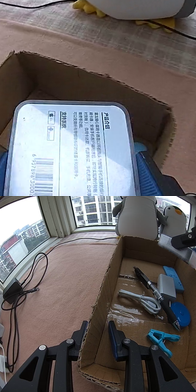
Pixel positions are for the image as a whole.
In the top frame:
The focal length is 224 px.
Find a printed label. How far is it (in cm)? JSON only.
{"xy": [71, 160], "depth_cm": 10.4}
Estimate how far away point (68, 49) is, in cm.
29.1
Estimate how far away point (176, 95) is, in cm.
22.6
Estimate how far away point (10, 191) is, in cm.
9.5
